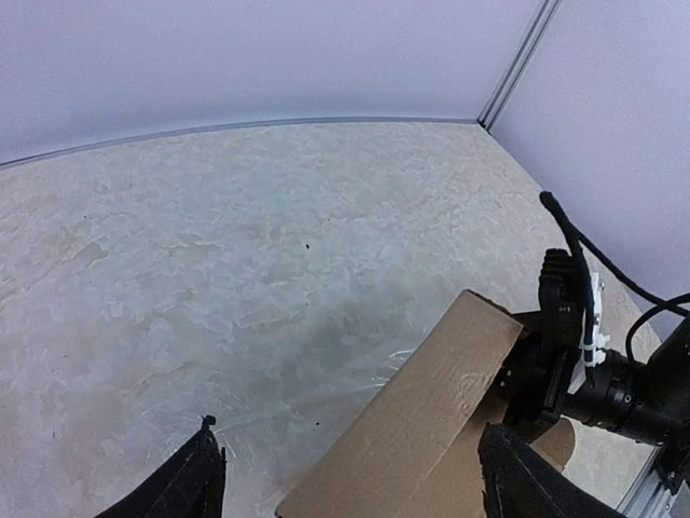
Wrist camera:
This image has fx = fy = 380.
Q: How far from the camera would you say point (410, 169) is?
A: 58.7 centimeters
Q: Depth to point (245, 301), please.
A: 36.3 centimeters
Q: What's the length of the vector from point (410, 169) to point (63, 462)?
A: 58.2 centimeters
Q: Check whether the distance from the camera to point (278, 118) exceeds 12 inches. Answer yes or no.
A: yes
